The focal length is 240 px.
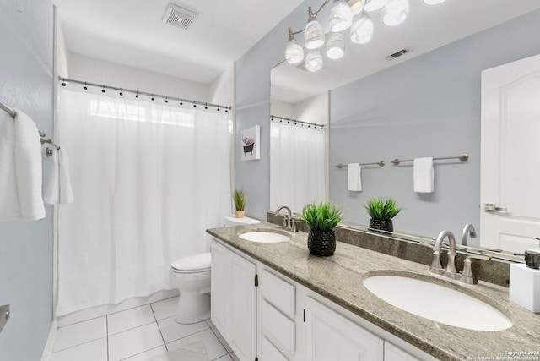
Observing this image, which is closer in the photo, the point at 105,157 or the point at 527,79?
the point at 527,79

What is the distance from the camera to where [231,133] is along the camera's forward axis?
2.76 metres

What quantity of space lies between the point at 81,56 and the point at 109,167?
1315mm

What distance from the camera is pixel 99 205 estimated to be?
6.90 ft

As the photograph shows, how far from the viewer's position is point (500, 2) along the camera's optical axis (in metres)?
0.88

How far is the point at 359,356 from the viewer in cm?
73

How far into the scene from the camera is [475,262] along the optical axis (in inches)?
36.1

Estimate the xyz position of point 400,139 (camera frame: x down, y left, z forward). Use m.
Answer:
(-0.21, -0.65, 1.20)

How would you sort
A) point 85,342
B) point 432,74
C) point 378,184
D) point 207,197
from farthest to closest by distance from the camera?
point 207,197, point 85,342, point 378,184, point 432,74

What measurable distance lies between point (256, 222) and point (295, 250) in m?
1.00

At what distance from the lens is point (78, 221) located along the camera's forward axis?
2.02m

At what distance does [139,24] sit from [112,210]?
1.62 meters

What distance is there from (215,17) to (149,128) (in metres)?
1.15

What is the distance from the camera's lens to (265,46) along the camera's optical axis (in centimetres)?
227

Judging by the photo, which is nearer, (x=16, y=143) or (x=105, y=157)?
(x=16, y=143)

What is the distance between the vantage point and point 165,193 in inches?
94.3

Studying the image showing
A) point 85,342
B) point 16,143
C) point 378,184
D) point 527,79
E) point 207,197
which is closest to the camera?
point 16,143

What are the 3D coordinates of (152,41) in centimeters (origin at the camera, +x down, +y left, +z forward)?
(-131, 111, 229)

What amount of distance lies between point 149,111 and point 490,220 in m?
2.58

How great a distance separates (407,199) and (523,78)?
0.61 m

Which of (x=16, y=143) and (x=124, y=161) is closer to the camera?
(x=16, y=143)

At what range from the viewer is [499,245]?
0.90m

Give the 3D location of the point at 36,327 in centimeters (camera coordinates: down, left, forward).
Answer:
(82, 130, 135)
